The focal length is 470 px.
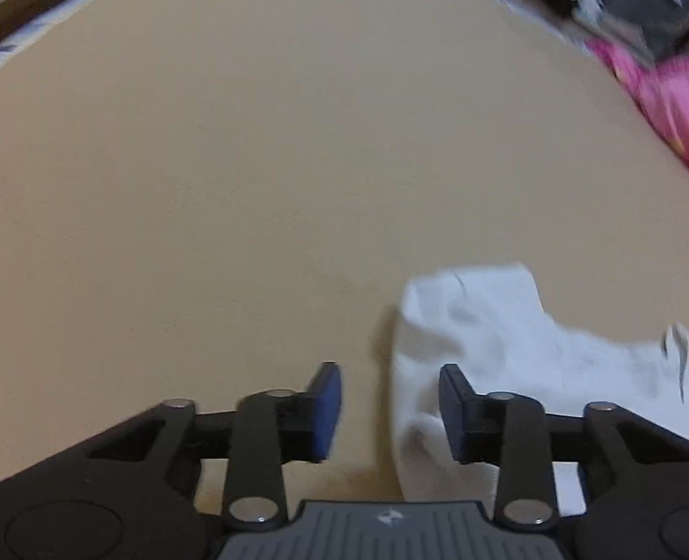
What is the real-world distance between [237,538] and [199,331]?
18.4cm

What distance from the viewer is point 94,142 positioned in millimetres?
279

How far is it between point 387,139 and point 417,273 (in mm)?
157

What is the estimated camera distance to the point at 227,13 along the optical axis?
0.465 meters

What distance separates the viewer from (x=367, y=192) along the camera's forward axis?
1.154ft

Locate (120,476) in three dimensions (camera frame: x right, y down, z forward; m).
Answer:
(-0.039, 0.033, 0.067)

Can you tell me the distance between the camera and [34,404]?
0.175 meters

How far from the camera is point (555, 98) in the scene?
2.335 ft

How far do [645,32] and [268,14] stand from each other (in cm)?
201.6

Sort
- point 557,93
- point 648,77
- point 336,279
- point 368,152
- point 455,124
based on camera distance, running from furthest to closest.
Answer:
point 648,77 > point 557,93 > point 455,124 > point 368,152 > point 336,279

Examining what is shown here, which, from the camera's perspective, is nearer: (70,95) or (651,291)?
(70,95)

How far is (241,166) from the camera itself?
0.317 meters

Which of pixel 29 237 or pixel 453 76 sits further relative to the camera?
pixel 453 76

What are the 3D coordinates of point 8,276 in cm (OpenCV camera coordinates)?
(-18.3, 0.0, 20.3)

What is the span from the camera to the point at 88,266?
227mm

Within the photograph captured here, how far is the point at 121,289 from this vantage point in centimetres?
22.8

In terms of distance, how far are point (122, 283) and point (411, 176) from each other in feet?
0.835

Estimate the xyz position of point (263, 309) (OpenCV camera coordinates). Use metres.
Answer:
(-0.045, 0.016, 0.255)

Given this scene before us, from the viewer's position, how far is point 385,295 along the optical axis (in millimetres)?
295

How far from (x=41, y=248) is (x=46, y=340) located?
0.190 feet

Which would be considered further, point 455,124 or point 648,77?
point 648,77

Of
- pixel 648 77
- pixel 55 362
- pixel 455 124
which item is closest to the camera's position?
pixel 55 362

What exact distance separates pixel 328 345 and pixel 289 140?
0.180 m
